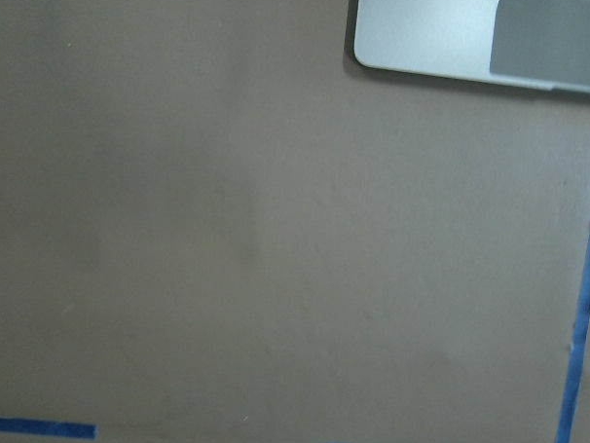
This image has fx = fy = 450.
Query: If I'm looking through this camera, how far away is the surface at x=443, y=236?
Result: Around 29.1 cm.
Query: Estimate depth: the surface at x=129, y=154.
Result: Around 27.6 cm.
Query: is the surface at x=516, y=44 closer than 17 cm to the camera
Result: Nope.
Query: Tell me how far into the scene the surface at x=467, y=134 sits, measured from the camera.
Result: Around 28.9 cm.
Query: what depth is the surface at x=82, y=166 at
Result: Around 27.5 cm.
